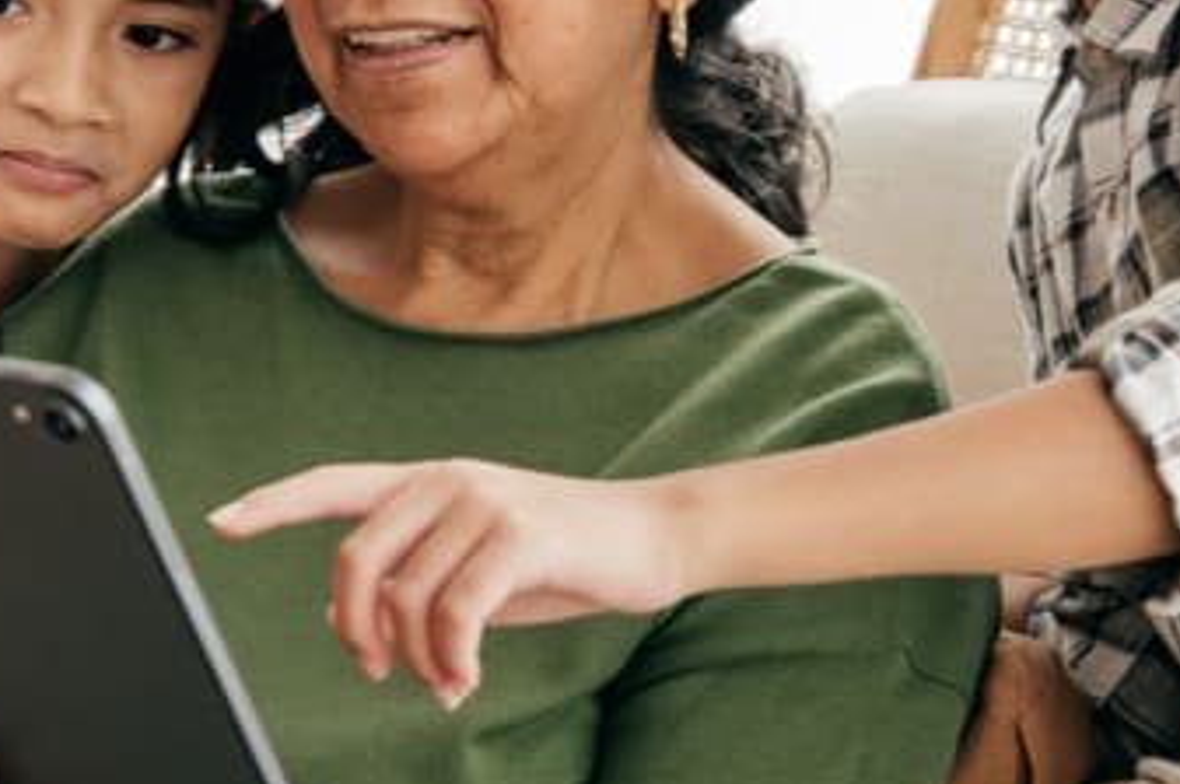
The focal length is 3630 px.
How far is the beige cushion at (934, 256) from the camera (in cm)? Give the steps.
Endpoints: (956, 80), (956, 404)
Physical span ≈ 16.5 cm
Span in the image = 404 - 80 = 324 px
Depth = focal length * physical span / span in the image = 3630 * 16.5 / 324 = 184.9 cm
